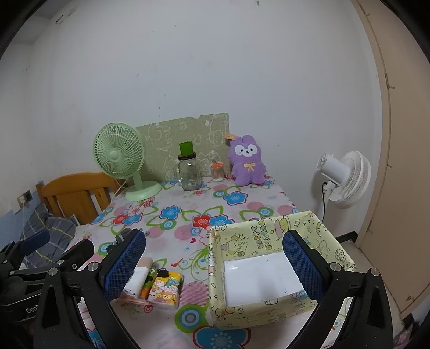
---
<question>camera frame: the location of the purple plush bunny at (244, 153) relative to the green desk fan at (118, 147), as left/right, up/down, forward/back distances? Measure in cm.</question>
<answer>44.6 cm to the right, 0.6 cm down, 14.3 cm forward</answer>
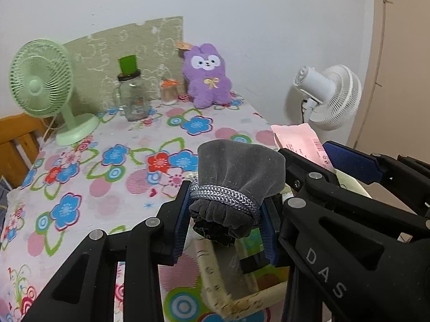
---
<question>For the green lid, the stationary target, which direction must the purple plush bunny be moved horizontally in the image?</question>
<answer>left</answer>
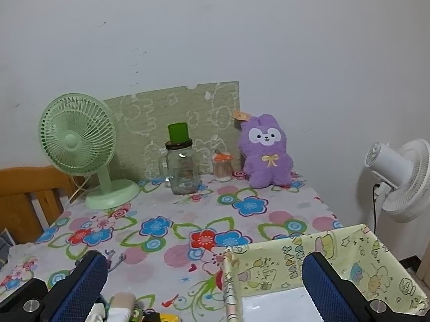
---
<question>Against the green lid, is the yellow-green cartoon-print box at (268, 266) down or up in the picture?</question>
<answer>down</answer>
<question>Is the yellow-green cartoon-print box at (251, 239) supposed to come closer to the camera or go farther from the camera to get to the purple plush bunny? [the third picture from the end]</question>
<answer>farther</answer>
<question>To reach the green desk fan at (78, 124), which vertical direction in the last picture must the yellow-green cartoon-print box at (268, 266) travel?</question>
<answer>up</answer>
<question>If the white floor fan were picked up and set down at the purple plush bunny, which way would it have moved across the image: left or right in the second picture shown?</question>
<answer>left</answer>
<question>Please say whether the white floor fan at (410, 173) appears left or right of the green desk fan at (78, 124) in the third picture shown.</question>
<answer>right</answer>
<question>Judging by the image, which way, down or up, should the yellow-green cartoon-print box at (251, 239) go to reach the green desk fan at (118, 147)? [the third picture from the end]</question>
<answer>up</answer>
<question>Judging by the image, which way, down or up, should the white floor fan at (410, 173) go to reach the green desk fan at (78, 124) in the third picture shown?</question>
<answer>up</answer>
